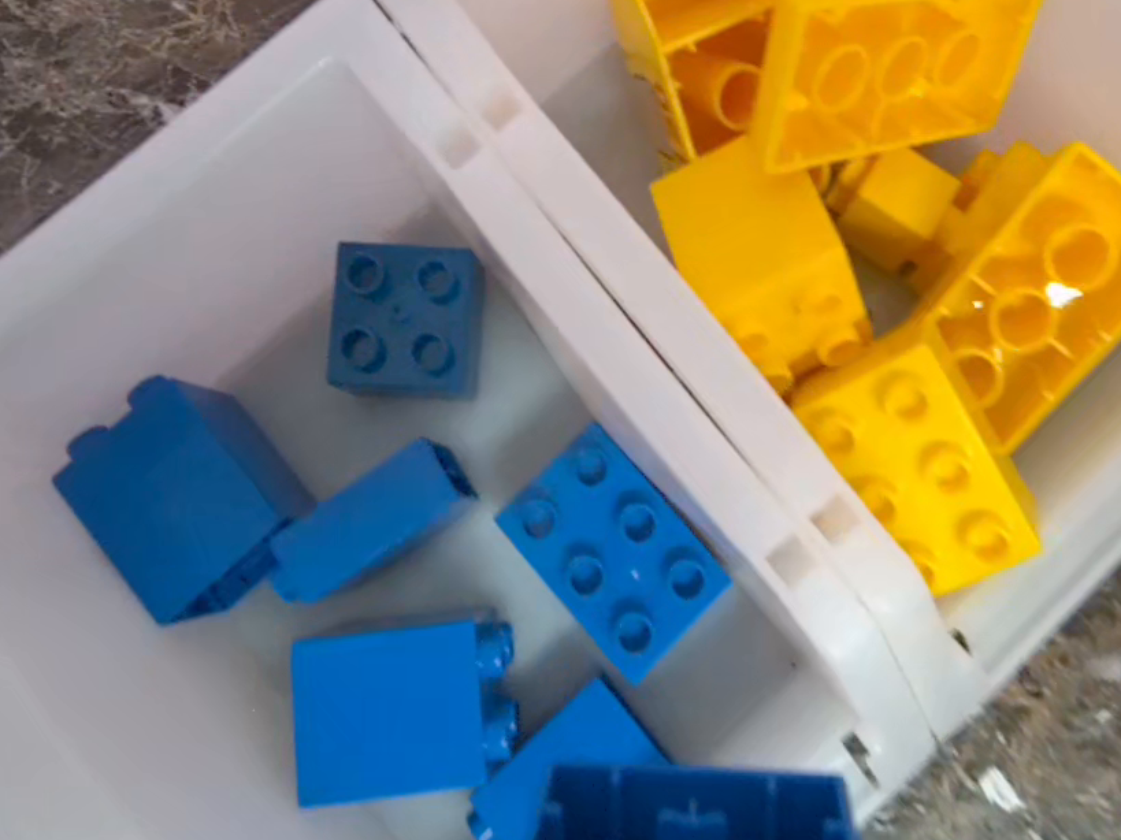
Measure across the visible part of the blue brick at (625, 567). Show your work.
Actual span ≈ 4.7 cm
Endpoints: (543, 472), (683, 633)
Apparent span = sqrt((683 - 543)^2 + (633 - 472)^2) = 213 px
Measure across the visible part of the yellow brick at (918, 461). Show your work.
Actual span ≈ 4.9 cm
Endpoints: (857, 358), (987, 575)
Apparent span = sqrt((987 - 857)^2 + (575 - 358)^2) = 253 px
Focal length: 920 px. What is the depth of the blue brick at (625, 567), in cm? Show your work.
Depth = focal length * actual span / apparent span = 920 * 4.7 / 213 = 20.3 cm
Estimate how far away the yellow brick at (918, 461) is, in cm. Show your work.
Depth = focal length * actual span / apparent span = 920 * 4.9 / 253 = 17.8 cm
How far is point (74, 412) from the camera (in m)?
0.19
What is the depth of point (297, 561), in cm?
19.3
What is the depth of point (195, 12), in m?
0.24
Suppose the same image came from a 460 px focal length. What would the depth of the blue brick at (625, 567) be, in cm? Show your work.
Depth = focal length * actual span / apparent span = 460 * 4.7 / 213 = 10.2 cm
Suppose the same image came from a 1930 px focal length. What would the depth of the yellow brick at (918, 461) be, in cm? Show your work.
Depth = focal length * actual span / apparent span = 1930 * 4.9 / 253 = 37.4 cm
